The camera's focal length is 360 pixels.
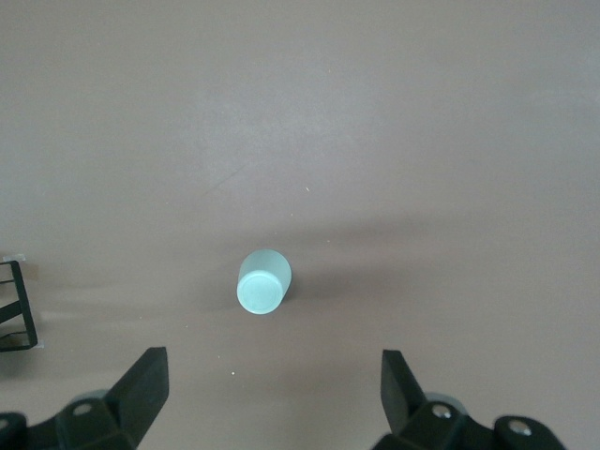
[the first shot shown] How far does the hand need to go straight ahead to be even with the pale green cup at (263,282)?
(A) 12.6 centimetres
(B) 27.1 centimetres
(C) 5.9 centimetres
B
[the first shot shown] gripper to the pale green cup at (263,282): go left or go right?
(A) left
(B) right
A
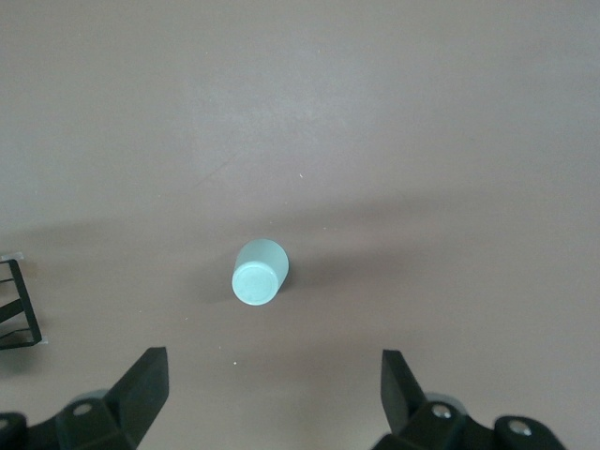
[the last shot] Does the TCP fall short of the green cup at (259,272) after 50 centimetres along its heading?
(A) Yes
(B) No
B
